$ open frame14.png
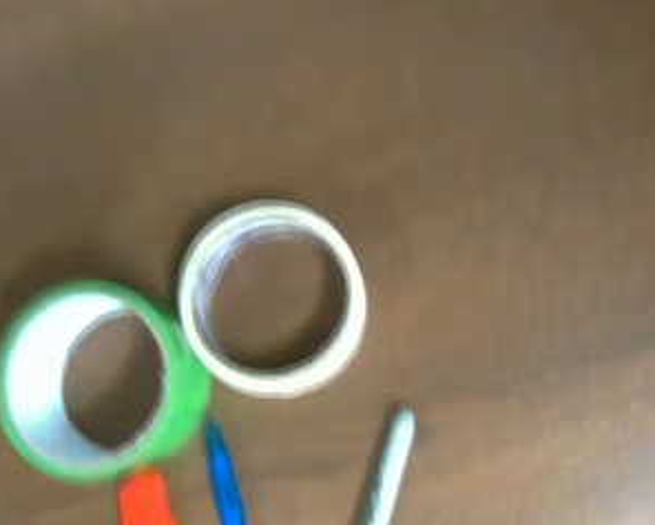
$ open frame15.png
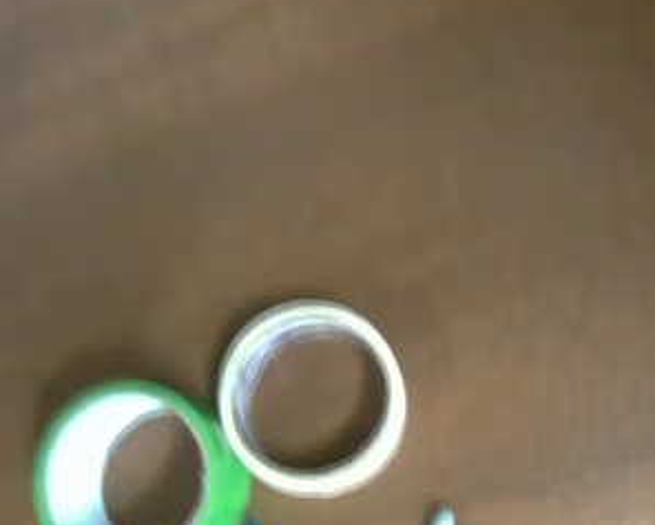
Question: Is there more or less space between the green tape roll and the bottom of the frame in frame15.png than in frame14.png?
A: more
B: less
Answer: B: less

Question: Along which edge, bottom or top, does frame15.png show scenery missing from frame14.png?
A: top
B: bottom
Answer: A: top

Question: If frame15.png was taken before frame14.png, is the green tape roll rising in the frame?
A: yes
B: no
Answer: A: yes

